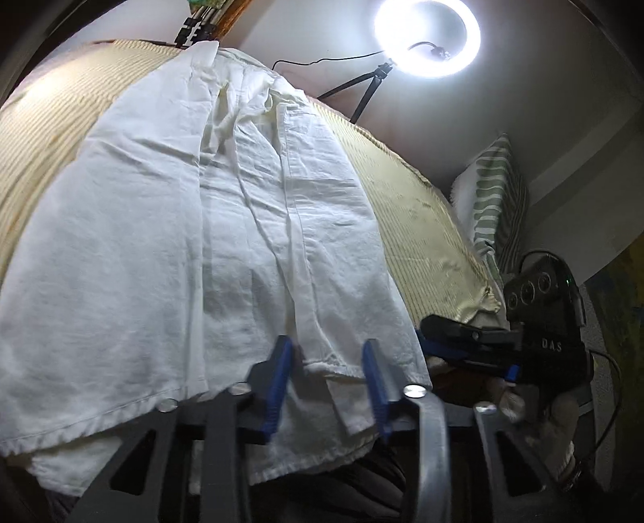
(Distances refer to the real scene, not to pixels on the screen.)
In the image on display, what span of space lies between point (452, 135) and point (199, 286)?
91.2 cm

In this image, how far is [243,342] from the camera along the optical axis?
108mm

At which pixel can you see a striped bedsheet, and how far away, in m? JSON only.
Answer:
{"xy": [423, 209], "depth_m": 0.458}

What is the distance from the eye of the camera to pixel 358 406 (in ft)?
0.40

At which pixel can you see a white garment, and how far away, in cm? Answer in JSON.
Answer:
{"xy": [193, 225], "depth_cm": 11.7}

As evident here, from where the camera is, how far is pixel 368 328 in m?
0.14

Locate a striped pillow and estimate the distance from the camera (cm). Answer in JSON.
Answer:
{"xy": [495, 193], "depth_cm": 70.4}

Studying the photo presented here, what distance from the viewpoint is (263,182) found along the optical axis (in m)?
0.18

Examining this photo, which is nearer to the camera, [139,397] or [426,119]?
[139,397]

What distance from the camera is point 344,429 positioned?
4.56 inches

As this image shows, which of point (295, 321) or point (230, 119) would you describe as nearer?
point (295, 321)

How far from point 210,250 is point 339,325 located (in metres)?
0.08

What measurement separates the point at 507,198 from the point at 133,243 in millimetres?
1071

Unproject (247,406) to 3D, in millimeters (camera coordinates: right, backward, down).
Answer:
(-25, -71, 43)

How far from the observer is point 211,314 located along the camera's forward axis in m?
0.10

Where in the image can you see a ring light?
[426,38]

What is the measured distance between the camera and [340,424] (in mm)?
116

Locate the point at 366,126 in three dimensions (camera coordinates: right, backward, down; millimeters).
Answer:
(126, -631, -450)

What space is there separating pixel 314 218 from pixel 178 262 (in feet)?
0.34

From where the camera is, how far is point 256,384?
3.13 inches

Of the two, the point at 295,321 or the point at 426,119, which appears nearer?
the point at 295,321
